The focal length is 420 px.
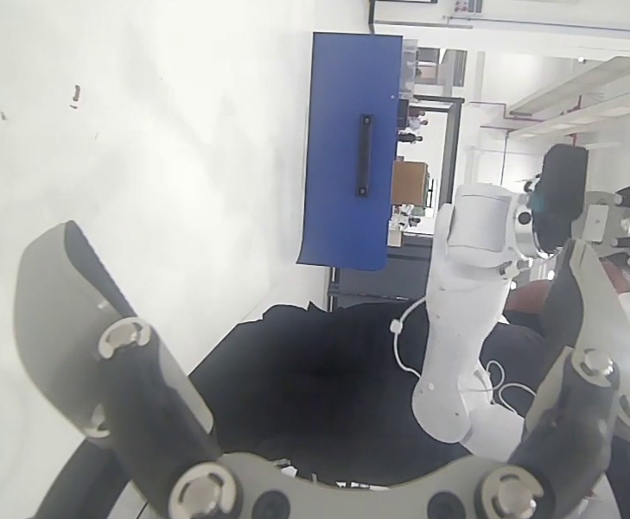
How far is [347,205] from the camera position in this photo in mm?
714

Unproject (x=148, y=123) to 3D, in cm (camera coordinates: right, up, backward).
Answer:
(-10.6, 8.6, -26.7)

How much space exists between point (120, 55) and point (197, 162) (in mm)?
111

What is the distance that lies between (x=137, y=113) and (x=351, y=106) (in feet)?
1.584

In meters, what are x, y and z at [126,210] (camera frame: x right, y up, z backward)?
(-0.112, 0.030, -0.256)

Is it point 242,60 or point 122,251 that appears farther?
point 242,60

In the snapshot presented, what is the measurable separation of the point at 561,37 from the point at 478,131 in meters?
2.219

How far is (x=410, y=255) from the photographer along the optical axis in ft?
6.726

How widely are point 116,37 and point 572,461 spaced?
272mm

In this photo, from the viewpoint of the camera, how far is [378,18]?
556.4 centimetres

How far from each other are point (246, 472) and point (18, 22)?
0.201 metres

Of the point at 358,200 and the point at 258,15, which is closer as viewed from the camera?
the point at 258,15

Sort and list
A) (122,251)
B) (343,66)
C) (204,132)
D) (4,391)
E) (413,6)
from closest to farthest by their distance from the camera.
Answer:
(4,391)
(122,251)
(204,132)
(343,66)
(413,6)

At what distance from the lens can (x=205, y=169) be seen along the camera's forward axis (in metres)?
0.350

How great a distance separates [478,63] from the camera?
21.317 feet

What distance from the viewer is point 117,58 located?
0.761 ft

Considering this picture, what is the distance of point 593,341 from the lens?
0.085 m

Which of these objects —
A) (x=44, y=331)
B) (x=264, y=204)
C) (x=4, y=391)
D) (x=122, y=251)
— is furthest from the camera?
(x=264, y=204)

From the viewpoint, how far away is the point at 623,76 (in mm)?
5389

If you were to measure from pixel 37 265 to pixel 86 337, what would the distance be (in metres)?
0.023

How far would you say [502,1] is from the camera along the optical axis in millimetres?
4983

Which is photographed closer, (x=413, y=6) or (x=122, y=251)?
(x=122, y=251)

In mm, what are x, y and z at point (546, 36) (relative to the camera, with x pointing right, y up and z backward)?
(3062, 2957, -4909)
